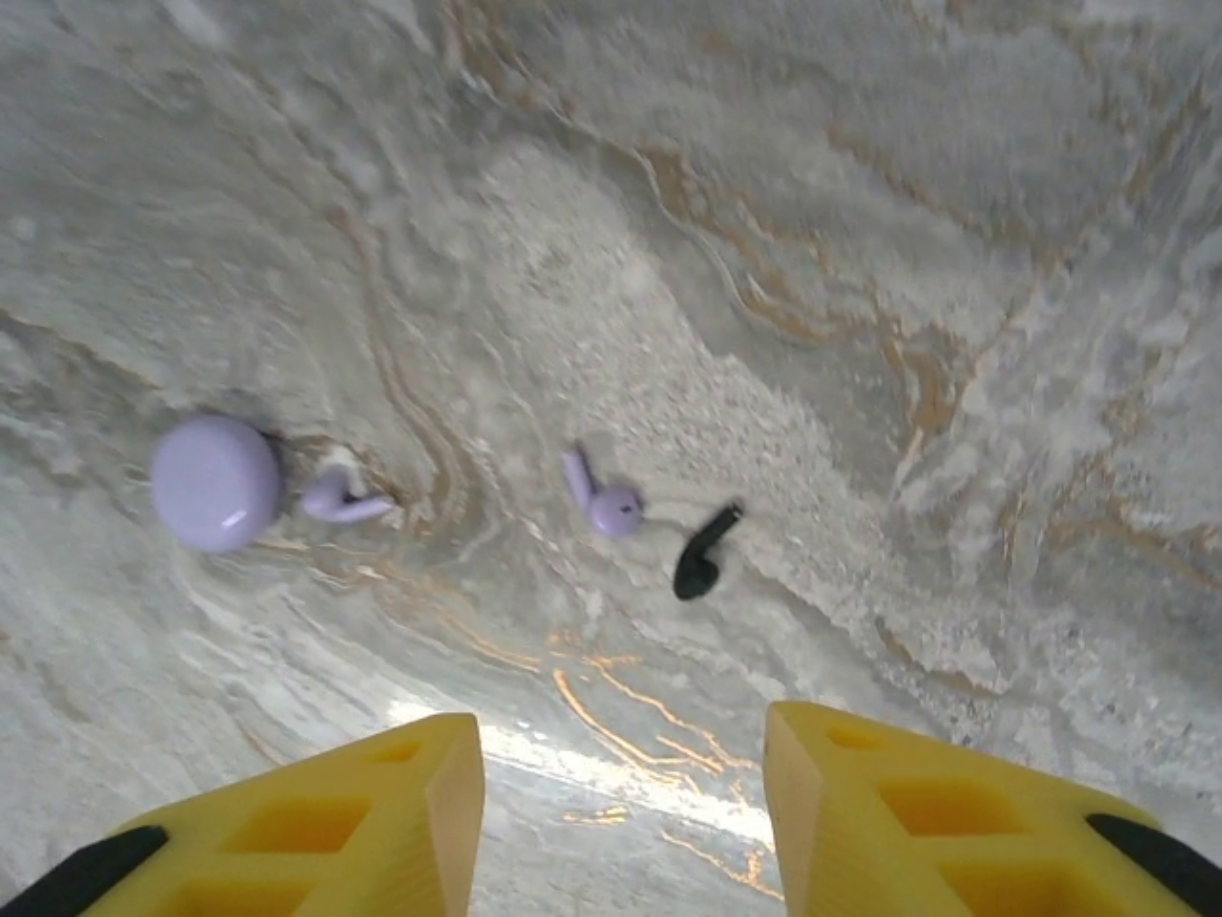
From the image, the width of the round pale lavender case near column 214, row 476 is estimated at 4.8 cm.
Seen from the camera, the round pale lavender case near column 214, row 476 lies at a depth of 26.0 cm.
